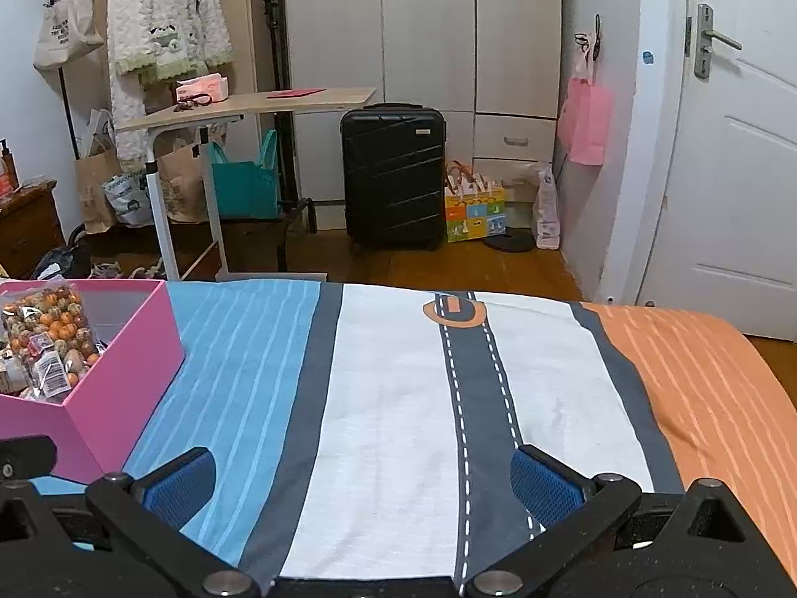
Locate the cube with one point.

No cube in view

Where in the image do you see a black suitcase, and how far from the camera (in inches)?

(393, 176), 61.2 inches

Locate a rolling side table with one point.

(245, 106)

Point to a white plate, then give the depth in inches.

White plate not visible

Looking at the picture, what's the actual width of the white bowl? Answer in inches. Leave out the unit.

No white bowl in this image

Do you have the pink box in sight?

Yes

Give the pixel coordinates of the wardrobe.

(417, 13)

